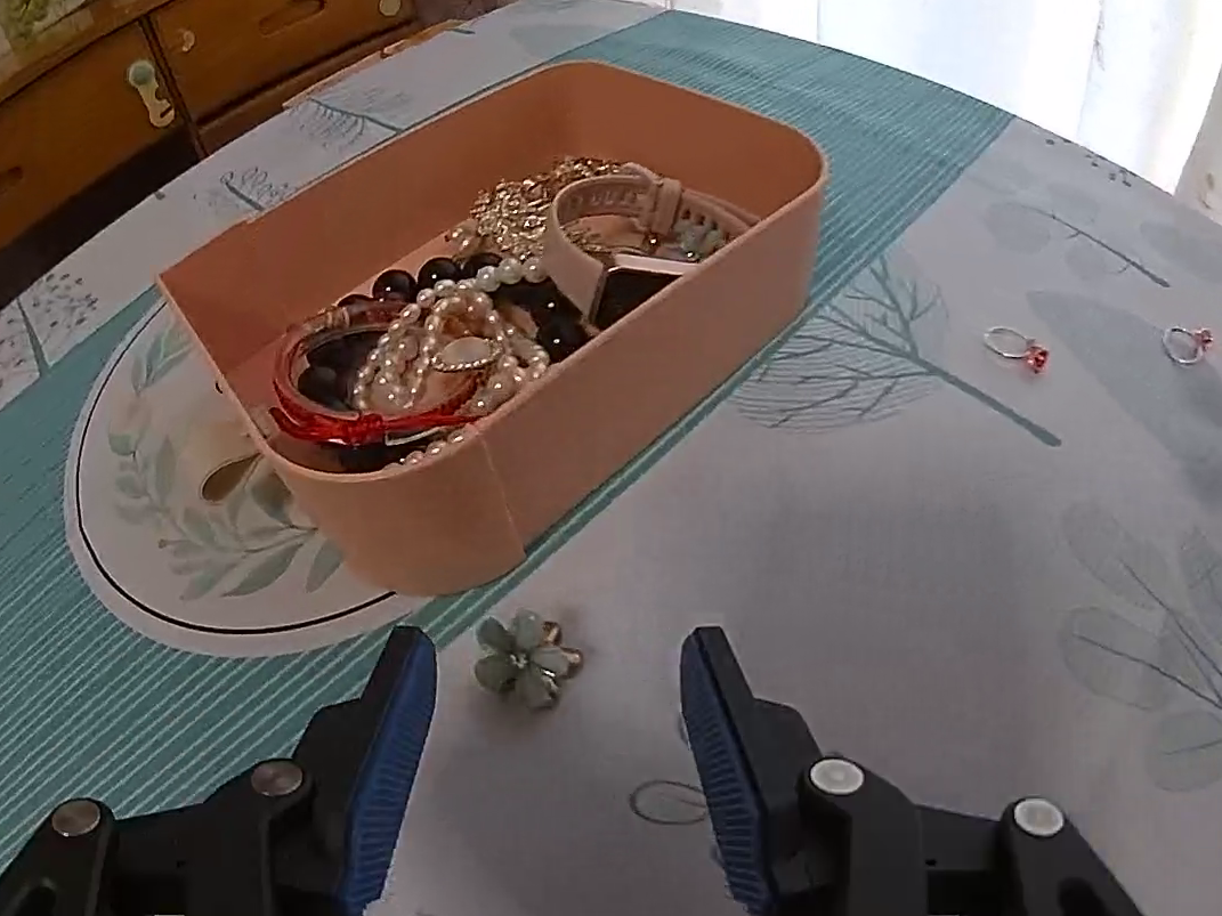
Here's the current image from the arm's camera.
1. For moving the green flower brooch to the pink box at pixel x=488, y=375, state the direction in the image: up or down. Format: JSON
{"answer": "up"}
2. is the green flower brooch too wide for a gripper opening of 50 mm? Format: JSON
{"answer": false}
